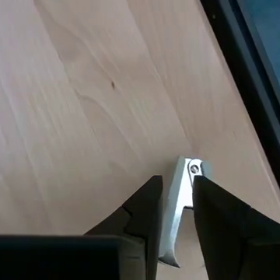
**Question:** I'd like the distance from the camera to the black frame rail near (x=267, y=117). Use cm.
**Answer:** 14.7 centimeters

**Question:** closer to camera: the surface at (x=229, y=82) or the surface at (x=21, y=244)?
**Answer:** the surface at (x=21, y=244)

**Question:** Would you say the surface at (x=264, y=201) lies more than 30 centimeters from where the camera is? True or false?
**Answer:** false

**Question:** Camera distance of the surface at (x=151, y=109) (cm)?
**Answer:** 13.2 centimeters

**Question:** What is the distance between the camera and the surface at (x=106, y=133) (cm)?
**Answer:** 12.6 centimeters

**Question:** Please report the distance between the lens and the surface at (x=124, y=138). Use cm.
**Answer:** 12.8 centimeters

